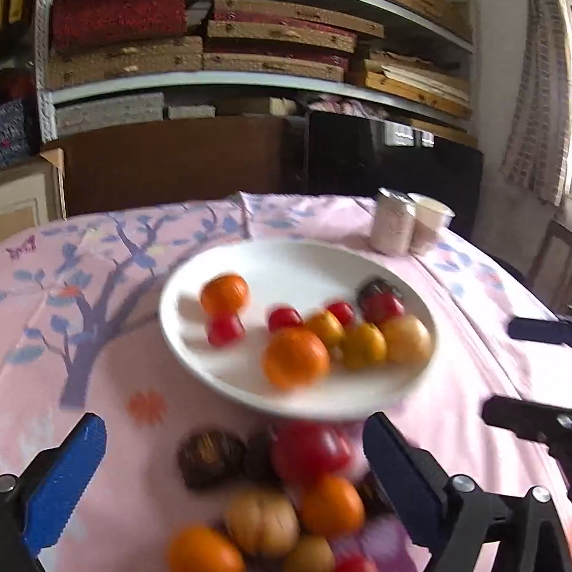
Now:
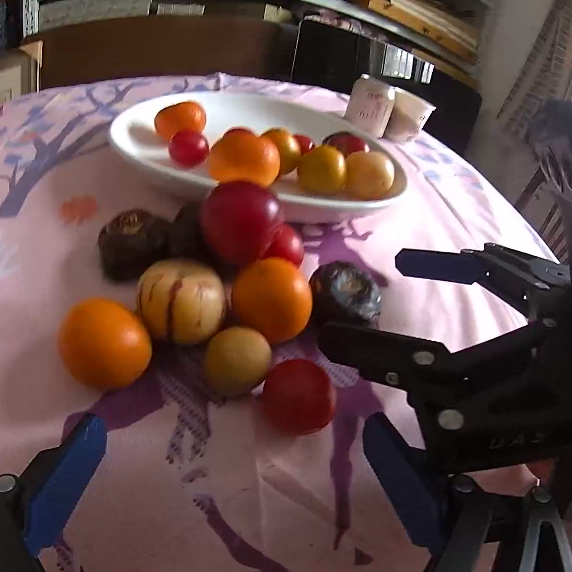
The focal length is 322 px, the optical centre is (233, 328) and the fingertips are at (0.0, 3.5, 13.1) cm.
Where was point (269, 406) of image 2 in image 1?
out of view
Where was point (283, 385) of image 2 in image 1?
out of view
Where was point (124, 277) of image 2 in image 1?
[205, 489]
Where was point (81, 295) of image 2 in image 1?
[173, 511]
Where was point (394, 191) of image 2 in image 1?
[427, 352]
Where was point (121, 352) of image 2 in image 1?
[224, 571]
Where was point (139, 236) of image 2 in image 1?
[217, 464]
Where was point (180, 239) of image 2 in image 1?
[253, 465]
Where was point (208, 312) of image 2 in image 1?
[286, 537]
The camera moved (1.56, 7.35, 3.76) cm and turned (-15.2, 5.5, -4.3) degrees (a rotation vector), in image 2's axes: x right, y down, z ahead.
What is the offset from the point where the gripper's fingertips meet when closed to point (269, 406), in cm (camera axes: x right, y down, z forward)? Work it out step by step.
Match in image 1: out of view, so can't triangulate
Estimated depth ≈ 11.9 cm
Right of the camera = (x - centre x) * depth / focal length = (269 - 233) * 11.9 / 322 = 1.3 cm
Down from the camera = (y - centre y) * depth / focal length = (406 - 328) * 11.9 / 322 = 2.9 cm
Offset = (right, down, depth) - fingertips = (1.3, 2.9, 11.9) - (0.0, 3.5, 13.1) = (1.3, -0.6, -1.2) cm
Between the fingers? yes
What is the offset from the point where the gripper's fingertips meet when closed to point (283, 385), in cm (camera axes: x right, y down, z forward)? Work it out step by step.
Match in image 1: out of view, so can't triangulate
Estimated depth ≈ 11.8 cm
Right of the camera = (x - centre x) * depth / focal length = (283 - 233) * 11.8 / 322 = 1.8 cm
Down from the camera = (y - centre y) * depth / focal length = (385 - 328) * 11.8 / 322 = 2.1 cm
Offset = (right, down, depth) - fingertips = (1.8, 2.1, 11.8) - (0.0, 3.5, 13.1) = (1.8, -1.4, -1.3) cm
Between the fingers? maybe
